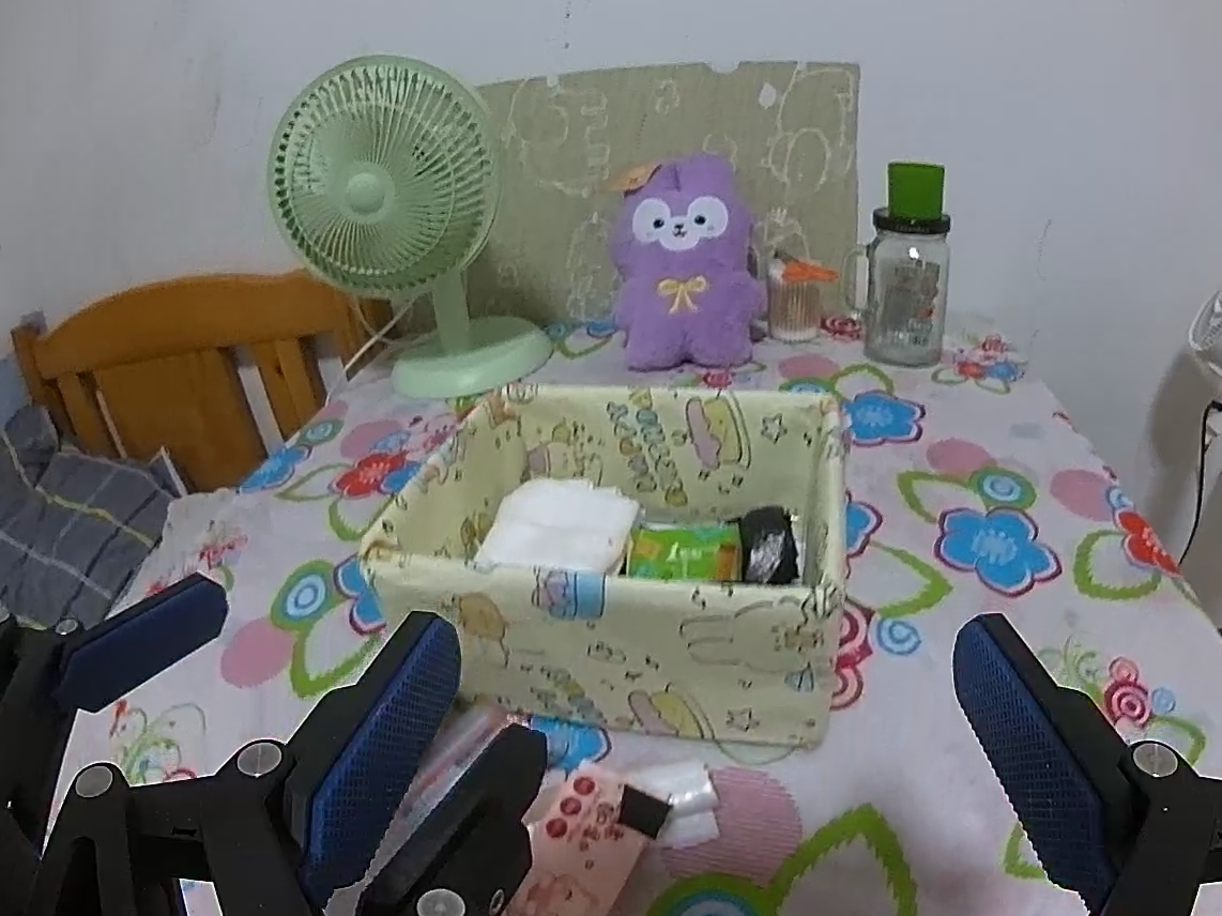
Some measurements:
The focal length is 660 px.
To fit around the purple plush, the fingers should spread 12.6 cm.
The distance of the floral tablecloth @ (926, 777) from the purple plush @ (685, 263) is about 46.7 cm.
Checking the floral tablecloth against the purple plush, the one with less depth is the floral tablecloth.
